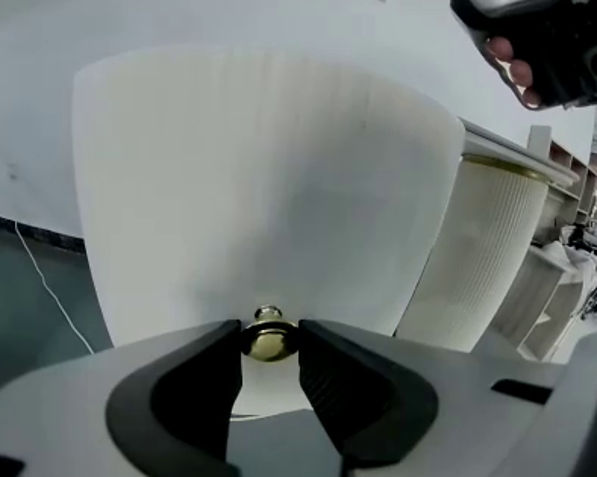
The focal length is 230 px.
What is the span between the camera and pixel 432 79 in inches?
28.79

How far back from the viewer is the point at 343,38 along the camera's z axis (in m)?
0.649

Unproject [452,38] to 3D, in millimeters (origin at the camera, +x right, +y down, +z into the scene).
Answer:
(682, -814, 659)

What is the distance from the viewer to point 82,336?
0.619 metres

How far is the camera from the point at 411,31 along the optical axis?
0.644 metres

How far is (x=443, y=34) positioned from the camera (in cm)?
65.0

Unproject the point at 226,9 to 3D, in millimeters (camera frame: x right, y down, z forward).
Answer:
(-248, -828, 562)

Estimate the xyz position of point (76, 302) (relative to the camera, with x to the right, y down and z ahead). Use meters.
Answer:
(-0.923, 0.304, 0.711)

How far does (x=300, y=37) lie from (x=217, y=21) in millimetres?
318

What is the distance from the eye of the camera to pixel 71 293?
2.406 ft

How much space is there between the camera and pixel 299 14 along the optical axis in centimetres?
59.7

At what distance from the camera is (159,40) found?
1.890ft

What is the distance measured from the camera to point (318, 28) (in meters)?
0.626
